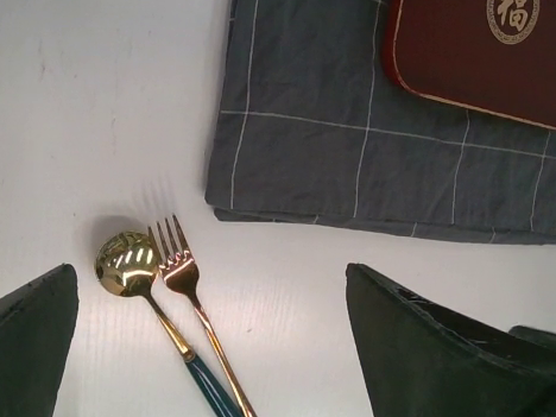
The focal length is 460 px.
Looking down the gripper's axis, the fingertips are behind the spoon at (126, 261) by 7.2 centimeters.
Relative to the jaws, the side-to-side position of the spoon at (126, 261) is 5.0 centimeters to the left.
